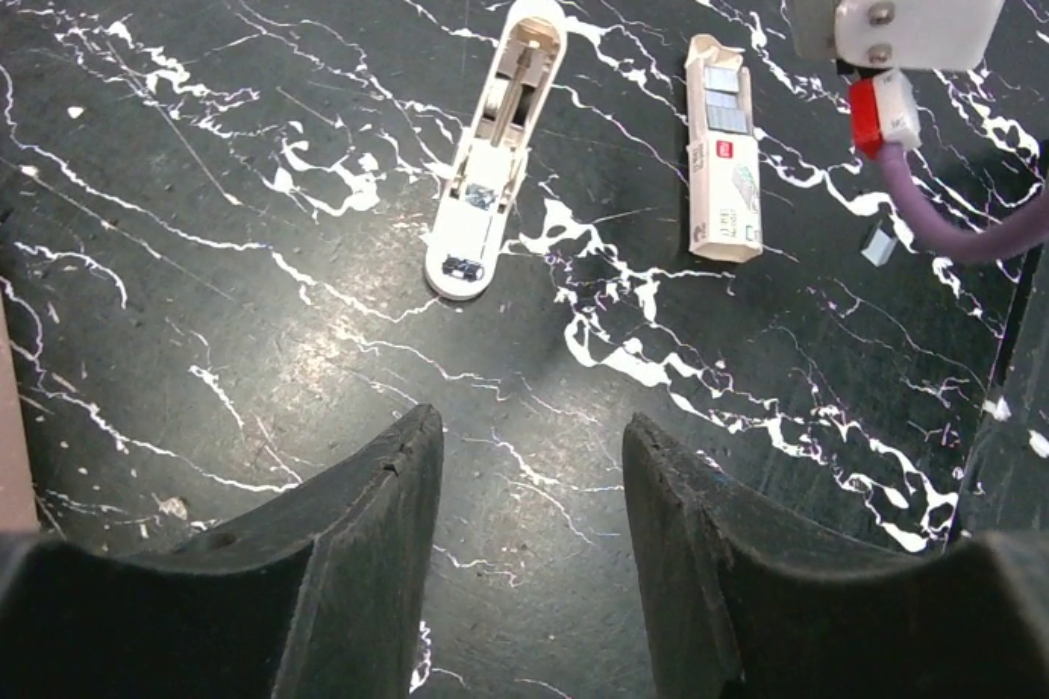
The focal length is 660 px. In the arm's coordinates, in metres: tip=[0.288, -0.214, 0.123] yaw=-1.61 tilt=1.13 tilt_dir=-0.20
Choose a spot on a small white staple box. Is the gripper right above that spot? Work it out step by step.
Small white staple box: pixel (719, 85)
Going straight down, the gripper lands at: (441, 449)
Error right in the image ≈ 0.126 m
Error up in the image ≈ 0.176 m
Image right, in the arm's axes = (cos(yaw), sin(yaw)) = (cos(-1.61), sin(-1.61)) = (-0.039, -0.999)
Image up, in the arm's axes = (-sin(yaw), cos(yaw)) = (0.999, -0.039)
Move = error right × image right + error up × image up = 0.126 × (-0.039, -0.999) + 0.176 × (0.999, -0.039) = (0.171, -0.133) m
Goal = tip + move = (0.288, -0.214) + (0.171, -0.133) = (0.459, -0.347) m
Length of the move = √(0.171² + (-0.133)²) = 0.217 m
Lined up (within 0.02 m)? 0.217 ≥ 0.02, so no
